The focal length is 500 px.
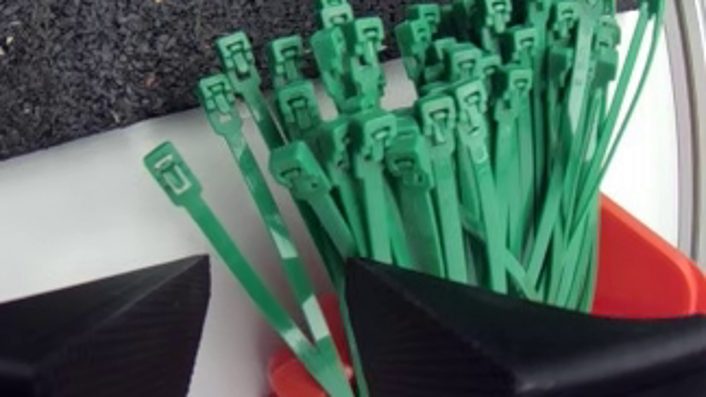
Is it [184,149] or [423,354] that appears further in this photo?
[184,149]

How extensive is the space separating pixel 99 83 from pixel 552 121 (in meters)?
0.14

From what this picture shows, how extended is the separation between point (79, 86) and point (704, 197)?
49.5 cm

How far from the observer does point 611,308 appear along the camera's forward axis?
0.610 feet

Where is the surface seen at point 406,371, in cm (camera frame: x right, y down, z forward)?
(1.1, 3.5, 9.6)

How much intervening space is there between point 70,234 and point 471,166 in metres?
0.13

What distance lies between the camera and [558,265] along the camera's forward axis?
0.15m

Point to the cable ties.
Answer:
[458, 121]

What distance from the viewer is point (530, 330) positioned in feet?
0.24

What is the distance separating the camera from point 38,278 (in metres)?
0.14

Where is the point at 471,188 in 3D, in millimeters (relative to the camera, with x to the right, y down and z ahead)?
(29, -2, 120)

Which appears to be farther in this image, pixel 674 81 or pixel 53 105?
pixel 674 81

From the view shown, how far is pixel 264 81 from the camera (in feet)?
0.54

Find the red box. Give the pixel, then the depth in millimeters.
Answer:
(643, 271), 168 millimeters

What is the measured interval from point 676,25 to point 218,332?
17.13 inches

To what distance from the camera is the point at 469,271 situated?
0.437 ft

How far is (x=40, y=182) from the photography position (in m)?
0.14

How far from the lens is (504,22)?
4.61 inches
